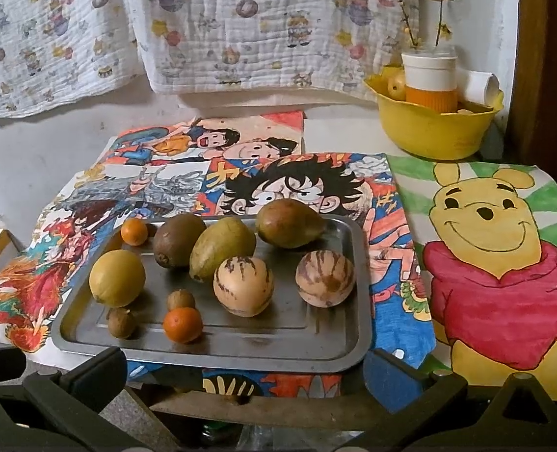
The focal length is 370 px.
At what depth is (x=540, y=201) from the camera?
1.314ft

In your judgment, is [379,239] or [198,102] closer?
[379,239]

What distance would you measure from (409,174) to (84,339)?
17.92 inches

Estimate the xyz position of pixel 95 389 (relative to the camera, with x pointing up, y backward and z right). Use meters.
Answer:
(-0.047, -0.090, -0.053)

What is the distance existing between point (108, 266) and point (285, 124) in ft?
1.424

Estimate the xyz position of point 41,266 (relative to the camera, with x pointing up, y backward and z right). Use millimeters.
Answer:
(-49, -417, -315)

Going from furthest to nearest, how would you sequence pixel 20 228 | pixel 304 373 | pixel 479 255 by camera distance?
pixel 20 228 → pixel 479 255 → pixel 304 373

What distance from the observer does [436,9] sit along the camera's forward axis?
19.67 inches

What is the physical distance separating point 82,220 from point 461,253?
489 mm

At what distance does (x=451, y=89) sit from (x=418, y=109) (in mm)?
81

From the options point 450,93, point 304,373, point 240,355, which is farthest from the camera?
point 450,93

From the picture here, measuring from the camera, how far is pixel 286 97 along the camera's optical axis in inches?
25.15

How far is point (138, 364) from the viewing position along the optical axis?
11.31 inches

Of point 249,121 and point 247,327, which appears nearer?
point 247,327

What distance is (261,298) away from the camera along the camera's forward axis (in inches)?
11.95

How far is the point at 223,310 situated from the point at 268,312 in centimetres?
4.3

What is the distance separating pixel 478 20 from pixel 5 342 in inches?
32.52

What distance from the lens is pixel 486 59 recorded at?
1.754ft

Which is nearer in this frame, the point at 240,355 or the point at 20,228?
the point at 240,355

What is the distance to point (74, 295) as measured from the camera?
1.136ft

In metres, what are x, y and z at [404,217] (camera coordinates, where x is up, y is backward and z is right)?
(0.011, -0.389, 0.138)

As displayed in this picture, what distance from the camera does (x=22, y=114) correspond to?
26.96 inches

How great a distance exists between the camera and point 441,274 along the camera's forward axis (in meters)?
0.342
